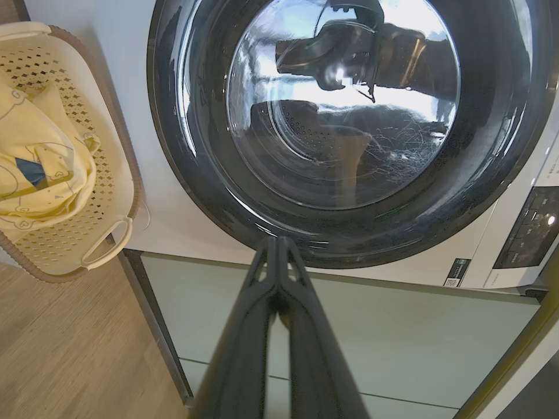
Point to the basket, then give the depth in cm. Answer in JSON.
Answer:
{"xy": [135, 192], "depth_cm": 50.5}

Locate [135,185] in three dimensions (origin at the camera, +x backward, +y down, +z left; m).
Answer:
(-0.502, -0.042, 0.257)

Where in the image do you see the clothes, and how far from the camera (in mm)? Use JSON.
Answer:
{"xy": [4, 146], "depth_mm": 327}

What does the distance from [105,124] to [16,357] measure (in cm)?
41.4

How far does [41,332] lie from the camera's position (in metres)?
0.494

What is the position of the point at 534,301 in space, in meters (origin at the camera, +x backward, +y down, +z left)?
(-0.473, 0.157, -0.430)

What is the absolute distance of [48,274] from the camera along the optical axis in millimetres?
345

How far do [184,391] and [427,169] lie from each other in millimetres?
1112

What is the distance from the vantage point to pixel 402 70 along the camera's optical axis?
36.1cm

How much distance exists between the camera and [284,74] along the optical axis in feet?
1.293

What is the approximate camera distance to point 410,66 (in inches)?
13.93

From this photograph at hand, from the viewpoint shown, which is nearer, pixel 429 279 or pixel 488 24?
pixel 488 24

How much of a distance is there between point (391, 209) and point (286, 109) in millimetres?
218

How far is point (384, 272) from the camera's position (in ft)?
1.655

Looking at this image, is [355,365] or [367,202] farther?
[355,365]

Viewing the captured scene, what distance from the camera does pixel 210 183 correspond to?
445 millimetres

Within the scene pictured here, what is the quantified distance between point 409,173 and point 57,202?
493mm

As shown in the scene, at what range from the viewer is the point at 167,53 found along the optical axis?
361mm
